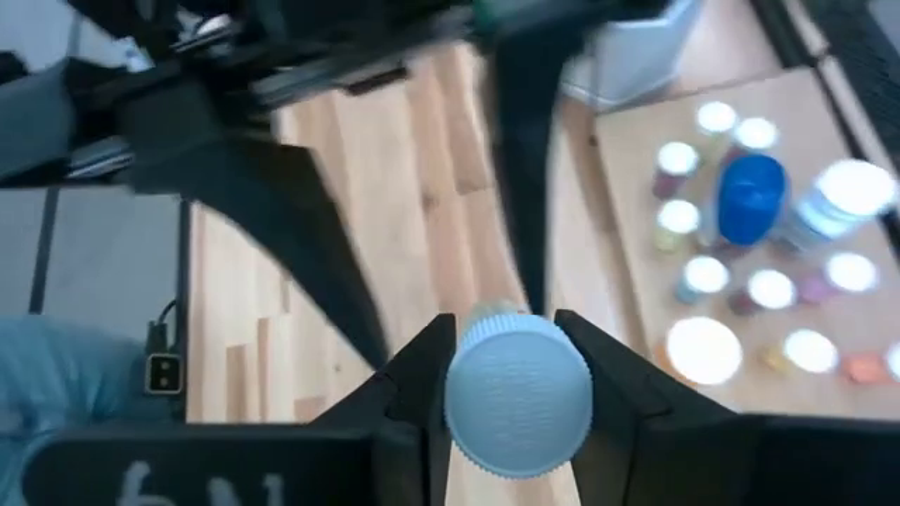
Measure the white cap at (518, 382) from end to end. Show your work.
True span: about 2.7 cm
Edge pixels: (518, 315), (518, 477)
Apparent span = 477 - 315 = 162 px
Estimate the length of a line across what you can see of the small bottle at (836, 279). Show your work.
True span: about 2.6 cm
Edge pixels: (831, 256), (840, 293)
Apparent span = sqrt((840 - 831)^2 + (293 - 256)^2) = 38 px
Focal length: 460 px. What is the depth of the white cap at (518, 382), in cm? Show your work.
Distance from the camera = focal length * true span / apparent span = 460 * 2.7 / 162 = 7.7 cm
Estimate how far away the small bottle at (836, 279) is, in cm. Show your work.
Distance from the camera = focal length * true span / apparent span = 460 * 2.6 / 38 = 31.5 cm
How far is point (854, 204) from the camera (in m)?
0.300
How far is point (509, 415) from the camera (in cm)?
7.7
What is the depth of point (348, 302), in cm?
12.4
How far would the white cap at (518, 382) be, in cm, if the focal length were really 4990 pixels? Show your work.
Distance from the camera = focal length * true span / apparent span = 4990 * 2.7 / 162 = 83.2 cm
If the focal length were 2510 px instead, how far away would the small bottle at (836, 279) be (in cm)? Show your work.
Distance from the camera = focal length * true span / apparent span = 2510 * 2.6 / 38 = 171.7 cm
